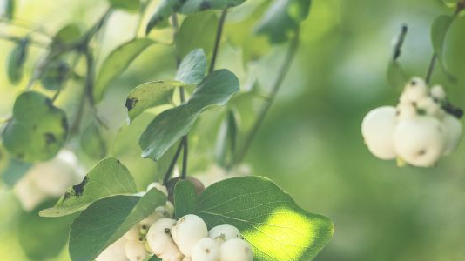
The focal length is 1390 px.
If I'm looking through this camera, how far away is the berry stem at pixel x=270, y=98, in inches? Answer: 17.0 inches.
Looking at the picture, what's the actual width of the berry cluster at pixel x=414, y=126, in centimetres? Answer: 2.6 centimetres.
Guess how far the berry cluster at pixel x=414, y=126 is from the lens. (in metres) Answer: 0.366 metres.
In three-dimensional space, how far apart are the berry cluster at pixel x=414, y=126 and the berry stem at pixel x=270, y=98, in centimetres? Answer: 7.5 centimetres.
